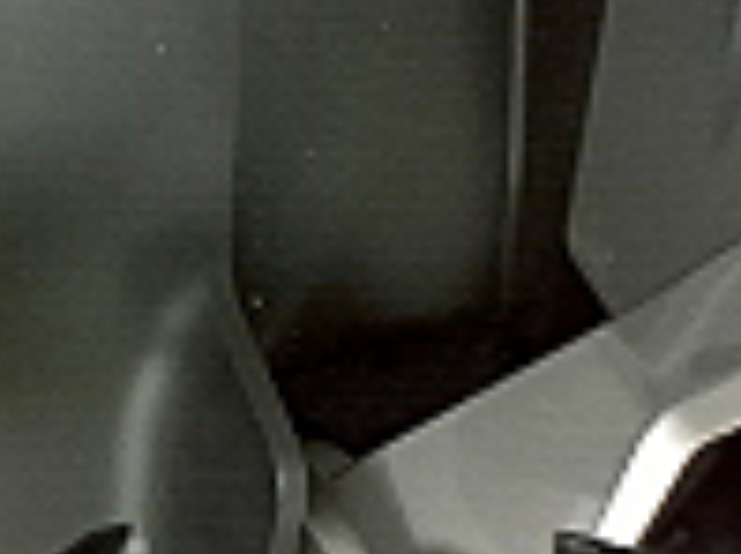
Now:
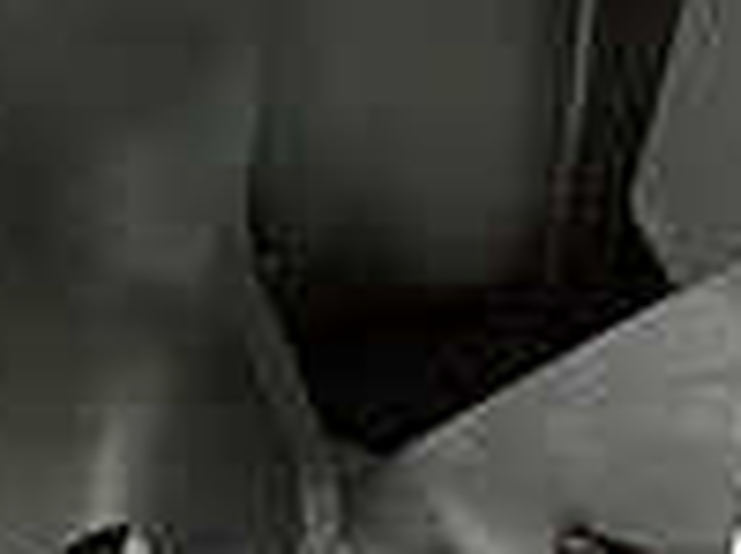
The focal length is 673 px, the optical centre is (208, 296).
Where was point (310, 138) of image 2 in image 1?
[282, 198]
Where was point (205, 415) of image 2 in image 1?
[201, 419]
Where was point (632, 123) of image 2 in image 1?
[560, 170]
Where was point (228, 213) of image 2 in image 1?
[212, 263]
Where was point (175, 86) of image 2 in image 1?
[167, 171]
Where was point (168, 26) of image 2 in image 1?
[159, 129]
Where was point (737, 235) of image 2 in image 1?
[676, 259]
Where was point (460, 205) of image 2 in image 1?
[417, 245]
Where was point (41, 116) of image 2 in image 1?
[69, 199]
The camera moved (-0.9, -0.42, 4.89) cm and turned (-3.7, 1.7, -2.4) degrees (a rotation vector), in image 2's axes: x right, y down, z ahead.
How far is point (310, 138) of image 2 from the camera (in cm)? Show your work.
Same point in image 1: (282, 198)
Lens distortion: small
Without the rotation = (282, 198) rotated by (3.7, -1.7, 2.4) degrees = (268, 156)
Shift in x = 268 − 310 = -42 px
Pixels from centre = 268 − 208 = 60 px
Depth = (focal length × move right − pixels from centre × move ahead) ÷ shift = (673 × (-0.9) − 60 × 4.89) ÷ (-42) = (-605.7 − 293.4) ÷ (-42) = -899.1 ÷ (-42) = 21.4 cm
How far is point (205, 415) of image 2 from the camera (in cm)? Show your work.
Same point in image 1: (201, 419)
Lens distortion: small
Without the rotation = (201, 419) rotated by (3.7, -1.7, 2.4) degrees = (177, 374)
Shift in y = 374 − 415 = -41 px
Pixels from centre = 374 − 296 = 78 px
Depth = (focal length × move down − pixels from centre × move ahead) ÷ shift = (673 × (-0.42) − 78 × 4.89) ÷ (-41) = (-282.66 − 381.42) ÷ (-41) = -664.08 ÷ (-41) = 16.2 cm
